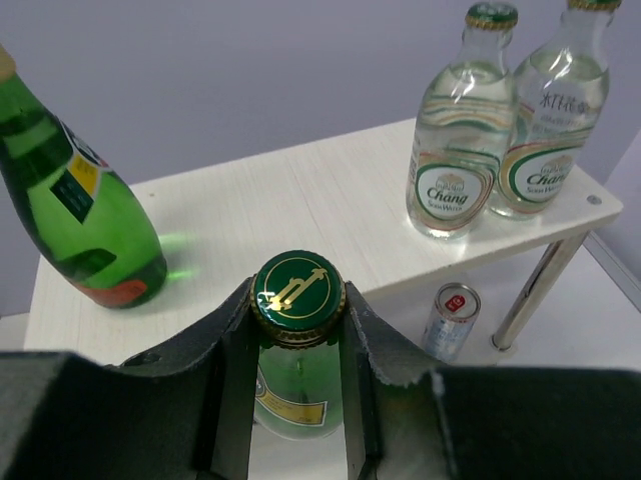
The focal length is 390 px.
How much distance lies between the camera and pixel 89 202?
0.228 metres

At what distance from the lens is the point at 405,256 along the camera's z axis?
317 millimetres

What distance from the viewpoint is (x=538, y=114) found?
26.3 centimetres

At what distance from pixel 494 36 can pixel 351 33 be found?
28.2cm

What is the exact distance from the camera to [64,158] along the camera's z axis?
8.43 inches

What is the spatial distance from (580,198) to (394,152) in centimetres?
17.5

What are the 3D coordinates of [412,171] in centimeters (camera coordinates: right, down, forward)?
(7.1, -5.4, 29.8)

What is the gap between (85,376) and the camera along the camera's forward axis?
0.034 meters

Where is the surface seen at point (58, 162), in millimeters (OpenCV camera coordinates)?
(-143, -44, 212)

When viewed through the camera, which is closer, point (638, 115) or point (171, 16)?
point (171, 16)

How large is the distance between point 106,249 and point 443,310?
354 mm

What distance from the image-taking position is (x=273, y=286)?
122 mm

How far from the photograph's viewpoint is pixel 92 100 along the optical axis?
461mm

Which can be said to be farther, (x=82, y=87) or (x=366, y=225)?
(x=82, y=87)

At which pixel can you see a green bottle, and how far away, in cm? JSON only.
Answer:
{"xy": [81, 221], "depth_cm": 22.9}

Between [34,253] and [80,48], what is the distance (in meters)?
0.364

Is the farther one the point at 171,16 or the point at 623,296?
the point at 623,296

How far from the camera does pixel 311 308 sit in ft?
0.364
